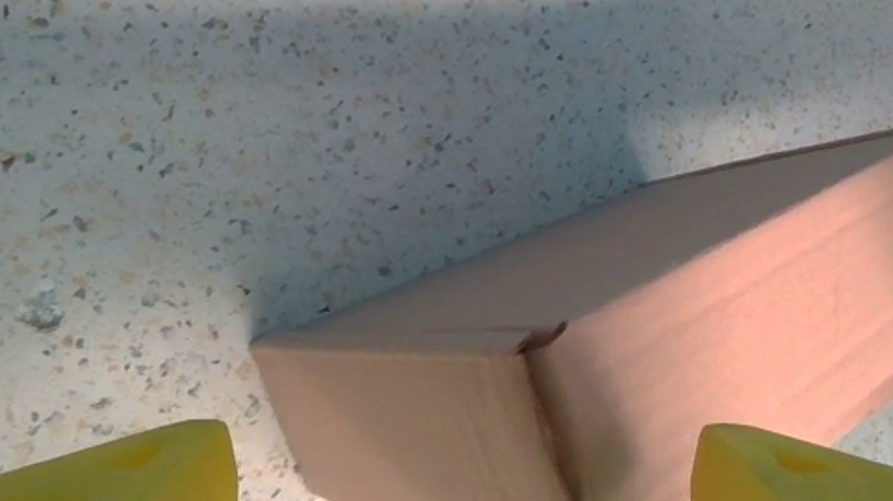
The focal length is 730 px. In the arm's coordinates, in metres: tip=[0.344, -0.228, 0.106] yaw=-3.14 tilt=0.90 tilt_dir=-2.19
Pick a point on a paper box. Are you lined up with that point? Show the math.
Paper box: pixel (509, 409)
Where the gripper would land, going straight down: (225, 409)
Error right in the image ≈ 0.008 m
Error up in the image ≈ 0.006 m
Image right, in the arm's axes = (cos(yaw), sin(yaw)) = (cos(-3.14), sin(-3.14)) = (-1.000, -0.002)
Image up, in the arm's axes = (-sin(yaw), cos(yaw)) = (0.002, -1.000)
Move = error right * image right + error up * image up = 0.008 * (-1.000, -0.002) + 0.006 * (0.002, -1.000) = (-0.008, -0.006) m
New position = tip + move = (0.344, -0.228) + (-0.008, -0.006) = (0.336, -0.234) m
Length of the move = sqrt((-0.008)^2 + (-0.006)^2) = 0.010 m
Lined up (within 0.02 m)? 0.010 < 0.02, so yes
